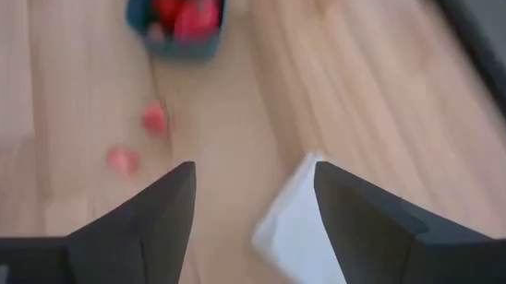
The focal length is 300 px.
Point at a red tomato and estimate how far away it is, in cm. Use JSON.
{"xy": [198, 20], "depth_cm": 32.2}
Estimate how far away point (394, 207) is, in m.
0.070
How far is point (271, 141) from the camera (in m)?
0.329
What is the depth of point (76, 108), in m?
0.332
